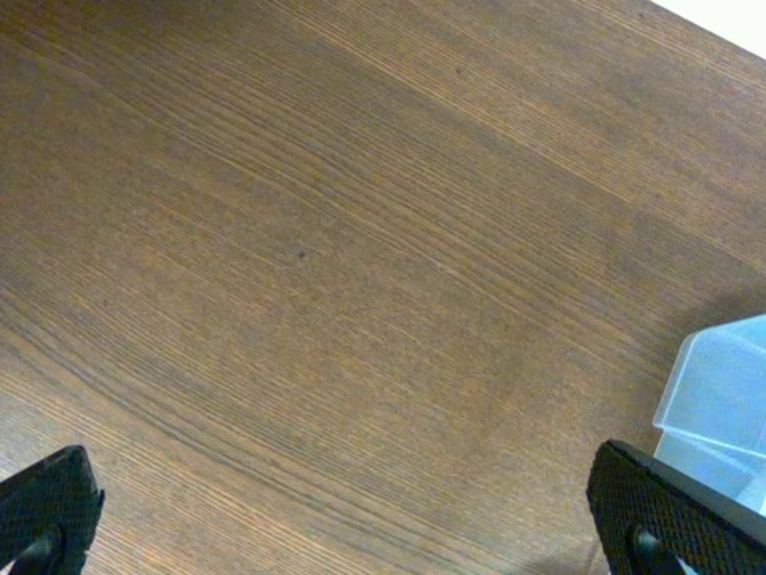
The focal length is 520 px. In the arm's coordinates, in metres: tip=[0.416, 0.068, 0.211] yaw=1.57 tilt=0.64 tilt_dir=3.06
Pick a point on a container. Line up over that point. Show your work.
Container: pixel (757, 412)
Spot straight below the gripper: (325, 409)
Gap right in the image ~ 0.271 m
Gap up in the image ~ -0.001 m
Image right, in the arm's axes = (cos(yaw), sin(yaw)) = (cos(1.57), sin(1.57)) = (0.001, 1.000)
Image up, in the arm's axes = (-sin(yaw), cos(yaw)) = (-1.000, 0.001)
Move = gap right * image right + gap up * image up = 0.271 * (0.001, 1.000) + (-0.001) * (-1.000, 0.001) = (0.001, 0.271) m
Target = tip + move = (0.416, 0.068) + (0.001, 0.271) = (0.417, 0.339) m
Length of the move = sqrt(0.001**2 + 0.271**2) = 0.271 m
Lined up before the move (within 0.02 m)? 0.271 >= 0.02, so no
